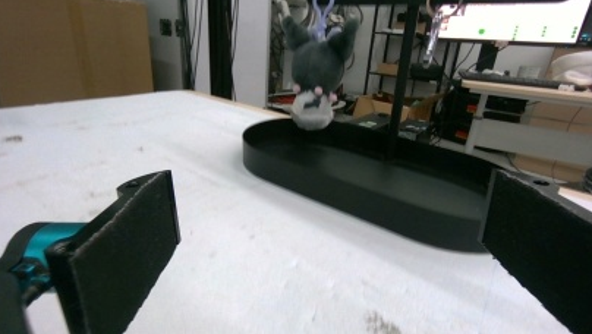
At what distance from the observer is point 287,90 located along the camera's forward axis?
10.448ft

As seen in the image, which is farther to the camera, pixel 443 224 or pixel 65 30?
pixel 65 30

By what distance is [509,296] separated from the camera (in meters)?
0.19

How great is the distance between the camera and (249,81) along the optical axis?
2.50 meters

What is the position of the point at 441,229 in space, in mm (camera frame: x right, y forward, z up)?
(105, 228, -45)

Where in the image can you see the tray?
(372, 186)

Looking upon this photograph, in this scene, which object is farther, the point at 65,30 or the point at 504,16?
the point at 65,30

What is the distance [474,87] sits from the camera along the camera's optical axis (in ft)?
4.23

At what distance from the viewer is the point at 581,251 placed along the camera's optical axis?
6.3 centimetres

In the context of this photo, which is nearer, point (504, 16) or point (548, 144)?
point (504, 16)

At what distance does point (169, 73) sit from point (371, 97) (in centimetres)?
156.5

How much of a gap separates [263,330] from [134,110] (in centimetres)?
49.6

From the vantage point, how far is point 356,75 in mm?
3496

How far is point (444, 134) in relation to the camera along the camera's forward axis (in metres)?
2.85

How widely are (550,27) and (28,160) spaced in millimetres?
1536

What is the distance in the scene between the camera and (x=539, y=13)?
1157 millimetres

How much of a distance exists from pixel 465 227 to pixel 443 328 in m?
0.08

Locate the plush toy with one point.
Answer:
[315,63]

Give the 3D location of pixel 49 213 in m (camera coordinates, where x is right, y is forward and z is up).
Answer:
(-0.191, 0.243, -0.036)
